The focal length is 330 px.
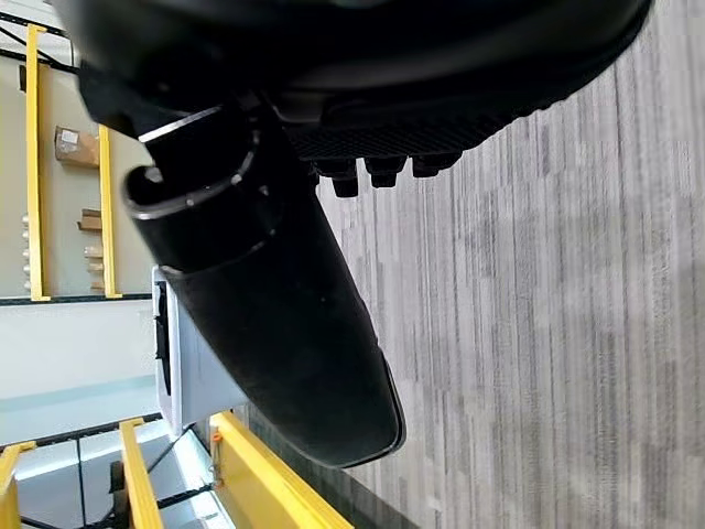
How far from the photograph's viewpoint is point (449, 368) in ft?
2.439

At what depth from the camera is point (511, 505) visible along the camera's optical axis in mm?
632

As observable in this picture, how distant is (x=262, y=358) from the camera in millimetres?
69

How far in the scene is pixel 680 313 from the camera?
1.462 ft

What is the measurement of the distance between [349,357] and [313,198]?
1.39 inches

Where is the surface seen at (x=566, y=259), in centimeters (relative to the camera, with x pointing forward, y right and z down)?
(55.5, 35.6, -2.6)

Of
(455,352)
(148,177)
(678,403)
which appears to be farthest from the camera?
(455,352)

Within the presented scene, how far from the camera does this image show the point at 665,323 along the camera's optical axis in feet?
1.502

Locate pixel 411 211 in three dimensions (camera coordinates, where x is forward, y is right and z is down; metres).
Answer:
(0.831, 0.147, -0.160)

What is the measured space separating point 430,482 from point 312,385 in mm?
875

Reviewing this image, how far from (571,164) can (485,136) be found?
0.602 metres

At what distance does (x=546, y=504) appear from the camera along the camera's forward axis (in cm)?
58.1

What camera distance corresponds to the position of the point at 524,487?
613 mm

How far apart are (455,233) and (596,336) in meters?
0.320

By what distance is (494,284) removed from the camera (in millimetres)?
659

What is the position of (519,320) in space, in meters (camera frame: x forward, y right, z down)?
(0.619, 0.309, 0.083)

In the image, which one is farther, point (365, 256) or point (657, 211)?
point (365, 256)

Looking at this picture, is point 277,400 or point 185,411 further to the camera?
point 185,411

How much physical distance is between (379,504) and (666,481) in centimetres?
69.1

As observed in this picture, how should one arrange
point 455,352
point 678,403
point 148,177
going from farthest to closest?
point 455,352 > point 678,403 > point 148,177

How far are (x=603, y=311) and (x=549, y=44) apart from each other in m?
0.596

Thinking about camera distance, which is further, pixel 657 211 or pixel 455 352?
pixel 455 352

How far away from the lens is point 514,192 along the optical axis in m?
0.622
